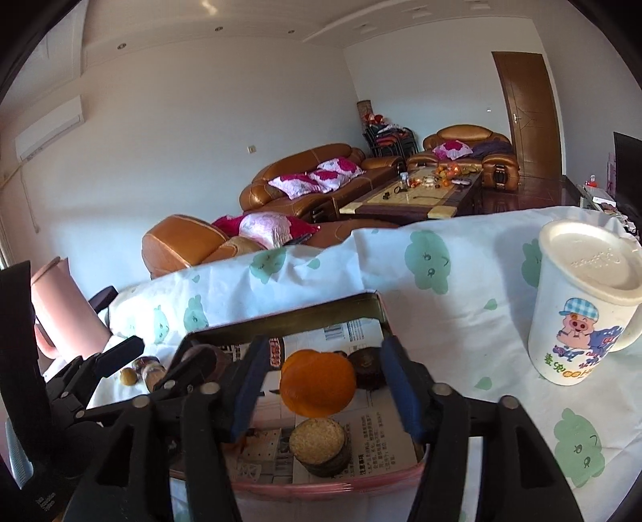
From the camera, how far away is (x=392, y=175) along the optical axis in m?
3.00

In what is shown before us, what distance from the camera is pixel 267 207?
2.23 metres

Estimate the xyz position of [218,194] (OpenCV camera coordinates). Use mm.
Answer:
(-1135, -887, 2384)

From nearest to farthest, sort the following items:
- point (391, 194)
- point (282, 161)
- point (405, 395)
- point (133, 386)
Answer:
point (405, 395), point (133, 386), point (391, 194), point (282, 161)

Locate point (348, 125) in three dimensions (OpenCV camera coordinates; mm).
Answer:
(416, -2564, 3590)

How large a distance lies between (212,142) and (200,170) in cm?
34.7

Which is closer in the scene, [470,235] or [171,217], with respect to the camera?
[470,235]

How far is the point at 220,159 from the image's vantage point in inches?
90.79

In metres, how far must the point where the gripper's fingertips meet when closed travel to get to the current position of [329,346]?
0.10

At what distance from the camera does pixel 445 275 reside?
0.21 meters

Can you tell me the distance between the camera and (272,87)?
250.2 cm

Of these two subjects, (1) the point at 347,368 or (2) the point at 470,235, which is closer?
(1) the point at 347,368

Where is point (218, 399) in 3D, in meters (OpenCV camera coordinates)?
(-0.033, 0.039, 0.066)

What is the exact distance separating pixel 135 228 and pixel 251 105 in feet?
6.43

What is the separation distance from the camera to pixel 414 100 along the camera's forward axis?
3.15 meters

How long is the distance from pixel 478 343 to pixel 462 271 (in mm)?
71

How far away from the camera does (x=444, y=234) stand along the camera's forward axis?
22.0cm

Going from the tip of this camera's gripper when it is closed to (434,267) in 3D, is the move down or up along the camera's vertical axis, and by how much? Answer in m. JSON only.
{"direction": "up", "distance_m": 0.046}

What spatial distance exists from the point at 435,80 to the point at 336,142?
2.06 metres

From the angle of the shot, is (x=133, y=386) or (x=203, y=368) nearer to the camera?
(x=203, y=368)

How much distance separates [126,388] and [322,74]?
4.44 meters

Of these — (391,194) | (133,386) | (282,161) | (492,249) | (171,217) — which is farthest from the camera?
(282,161)

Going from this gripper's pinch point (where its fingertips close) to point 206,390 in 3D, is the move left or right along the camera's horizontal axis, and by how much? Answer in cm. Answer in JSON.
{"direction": "left", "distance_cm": 4.0}

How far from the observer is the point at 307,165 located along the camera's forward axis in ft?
9.17

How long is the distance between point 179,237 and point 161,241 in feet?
0.40

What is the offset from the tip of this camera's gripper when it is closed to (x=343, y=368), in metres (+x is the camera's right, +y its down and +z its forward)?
(0.010, 0.018, 0.010)

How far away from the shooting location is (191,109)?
1892 millimetres
